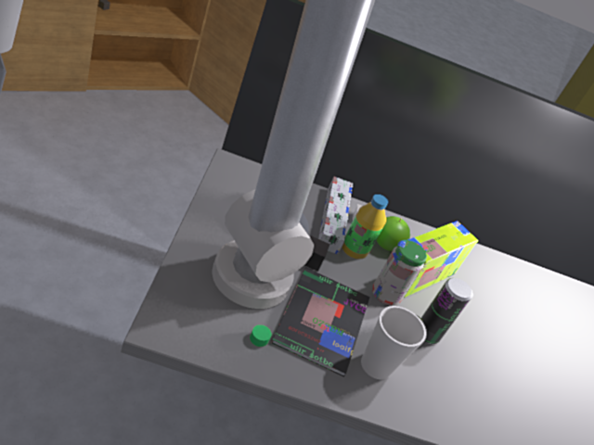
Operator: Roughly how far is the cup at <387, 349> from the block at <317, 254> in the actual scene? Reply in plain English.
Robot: Estimated: 0.26 metres.
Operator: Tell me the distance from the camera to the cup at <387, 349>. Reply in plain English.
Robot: It's about 1.05 metres away.
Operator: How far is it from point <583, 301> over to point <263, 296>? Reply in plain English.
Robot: Roughly 0.78 metres in a straight line.
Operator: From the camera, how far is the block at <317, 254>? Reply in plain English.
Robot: Estimated at 1.23 metres.
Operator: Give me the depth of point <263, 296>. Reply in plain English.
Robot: Looks like 1.12 metres.
